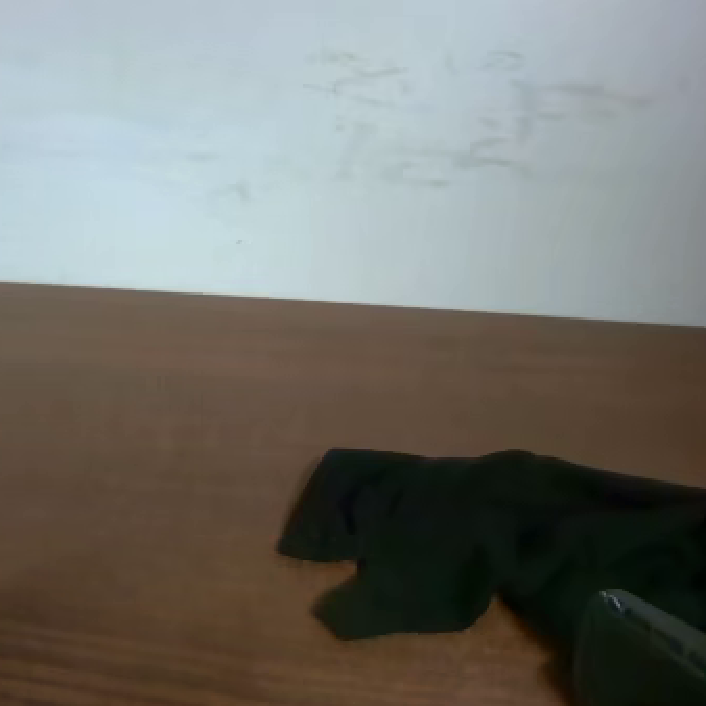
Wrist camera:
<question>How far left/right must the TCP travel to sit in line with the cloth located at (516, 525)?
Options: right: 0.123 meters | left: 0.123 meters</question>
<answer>right: 0.123 meters</answer>
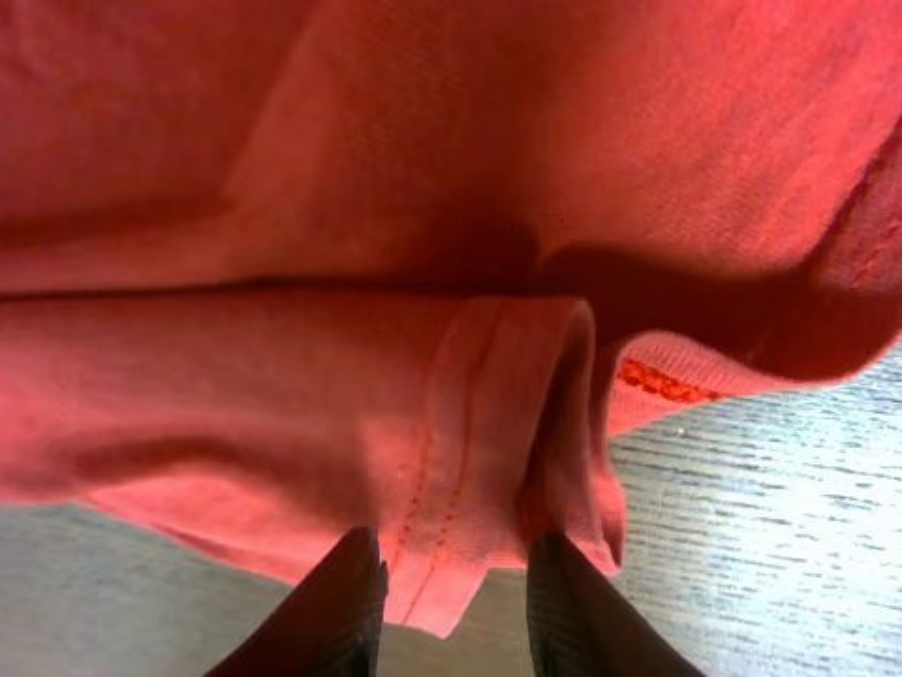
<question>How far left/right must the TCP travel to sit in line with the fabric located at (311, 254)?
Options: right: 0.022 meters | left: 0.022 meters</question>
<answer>left: 0.022 meters</answer>
